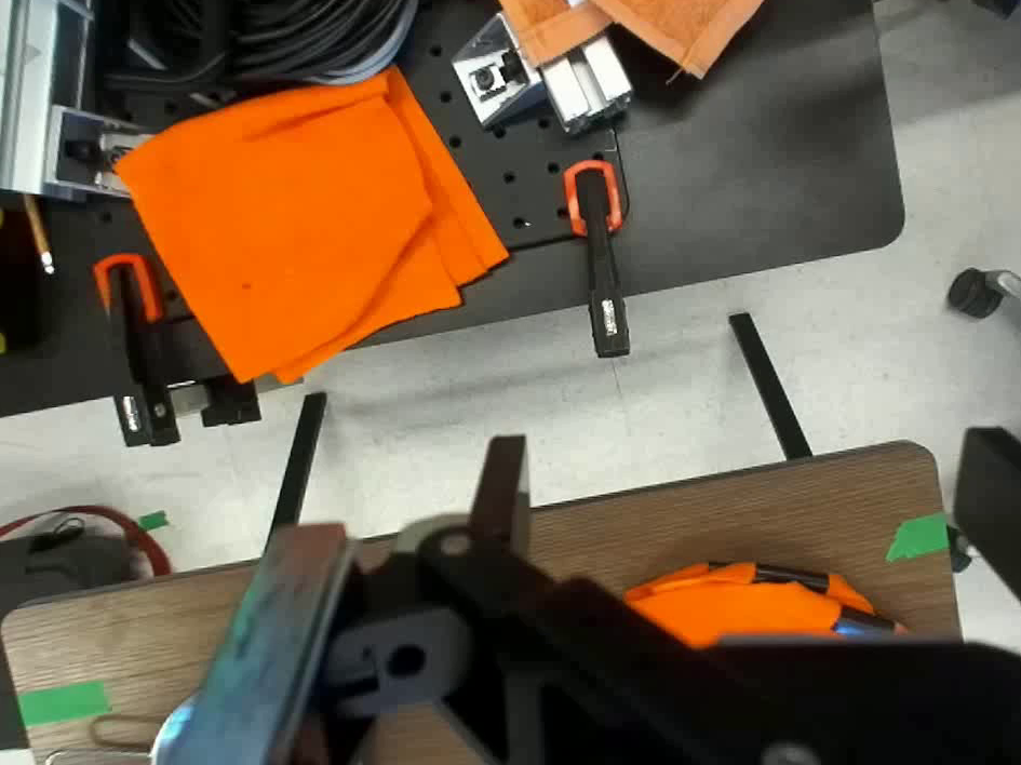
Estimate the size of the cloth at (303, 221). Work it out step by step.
Actual span ≈ 17.0 cm
Edges: (176, 284), (446, 151)
Apparent span = √((446 − 176)² + (284 − 151)²) = 301 px
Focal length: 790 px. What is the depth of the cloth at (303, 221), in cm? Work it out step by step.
Depth = focal length × actual span / apparent span = 790 × 17.0 / 301 = 44.6 cm
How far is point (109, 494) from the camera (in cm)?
129.8
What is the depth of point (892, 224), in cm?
46.8
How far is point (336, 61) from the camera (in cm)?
43.0
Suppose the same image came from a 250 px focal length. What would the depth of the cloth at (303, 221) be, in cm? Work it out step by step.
Depth = focal length × actual span / apparent span = 250 × 17.0 / 301 = 14.1 cm
